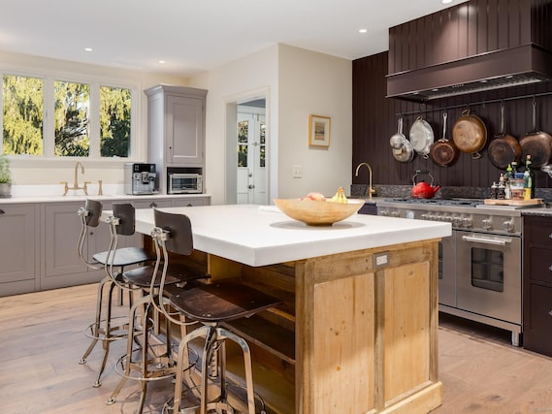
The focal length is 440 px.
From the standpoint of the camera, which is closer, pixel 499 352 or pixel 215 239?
pixel 215 239

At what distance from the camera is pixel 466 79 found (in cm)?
330

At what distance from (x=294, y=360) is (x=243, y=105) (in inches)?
220

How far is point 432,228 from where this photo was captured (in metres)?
1.89

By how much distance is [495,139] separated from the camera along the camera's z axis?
11.8 feet

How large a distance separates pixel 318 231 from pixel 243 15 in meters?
2.59

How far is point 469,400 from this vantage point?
2.20m

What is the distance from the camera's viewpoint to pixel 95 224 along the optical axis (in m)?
2.52

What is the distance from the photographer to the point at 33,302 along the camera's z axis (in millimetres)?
3960

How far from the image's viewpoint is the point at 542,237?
2.76 meters

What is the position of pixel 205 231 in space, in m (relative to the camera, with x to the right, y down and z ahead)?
(-0.28, 0.10, 1.73)

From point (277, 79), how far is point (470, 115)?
71.6 inches

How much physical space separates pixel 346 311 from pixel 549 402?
1.35 metres

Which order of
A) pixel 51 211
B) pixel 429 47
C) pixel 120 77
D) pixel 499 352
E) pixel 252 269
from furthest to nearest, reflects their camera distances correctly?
pixel 120 77 > pixel 51 211 > pixel 429 47 > pixel 499 352 > pixel 252 269

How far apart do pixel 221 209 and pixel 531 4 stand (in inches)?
98.3

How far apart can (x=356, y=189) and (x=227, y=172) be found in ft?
5.06

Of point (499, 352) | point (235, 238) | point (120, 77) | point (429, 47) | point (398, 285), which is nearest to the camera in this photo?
point (235, 238)

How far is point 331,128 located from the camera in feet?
15.8

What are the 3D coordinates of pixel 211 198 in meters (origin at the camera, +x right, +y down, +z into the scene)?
(-0.80, -0.11, 5.50)

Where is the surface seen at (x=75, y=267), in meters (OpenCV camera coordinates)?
(-2.07, 0.62, 4.56)

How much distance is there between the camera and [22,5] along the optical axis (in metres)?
3.47

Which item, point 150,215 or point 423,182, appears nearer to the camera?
point 150,215
